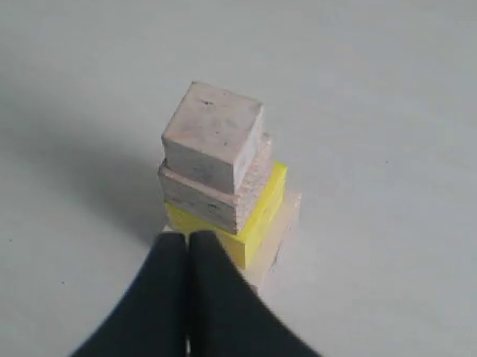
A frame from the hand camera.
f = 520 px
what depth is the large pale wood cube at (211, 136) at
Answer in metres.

0.261 m

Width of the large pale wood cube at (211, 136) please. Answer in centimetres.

4.9 cm

